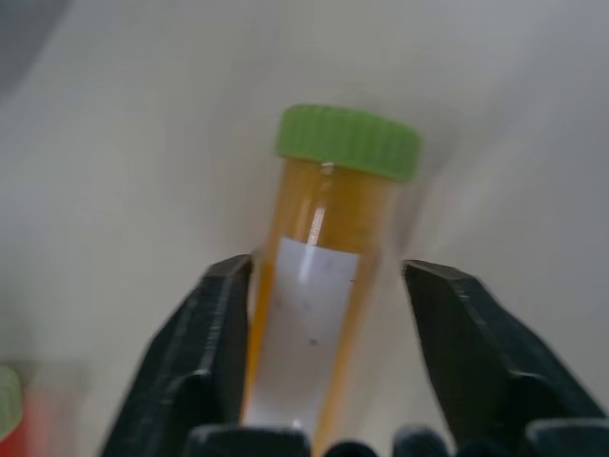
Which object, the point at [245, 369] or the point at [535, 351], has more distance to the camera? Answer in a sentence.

The point at [245, 369] is more distant.

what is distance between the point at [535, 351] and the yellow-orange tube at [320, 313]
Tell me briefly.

Somewhere around 45 mm.

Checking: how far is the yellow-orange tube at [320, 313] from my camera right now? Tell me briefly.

Maybe 91 mm.

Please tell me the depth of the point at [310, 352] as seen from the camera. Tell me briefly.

About 93 mm.

